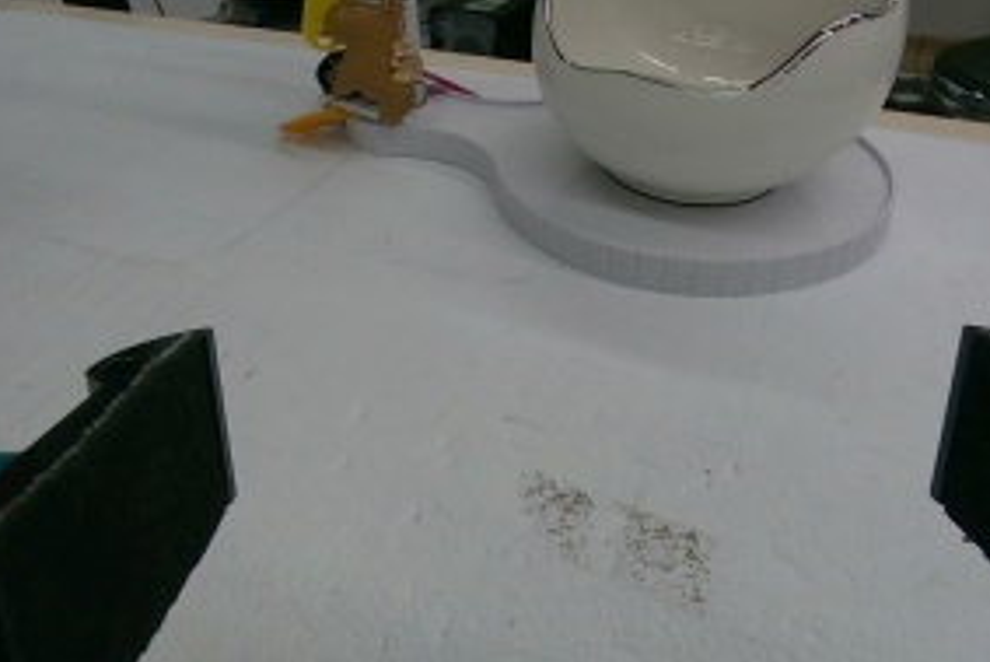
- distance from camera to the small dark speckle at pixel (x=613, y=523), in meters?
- 0.195 meters
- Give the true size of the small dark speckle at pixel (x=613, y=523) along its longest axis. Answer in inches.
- 1.9 inches
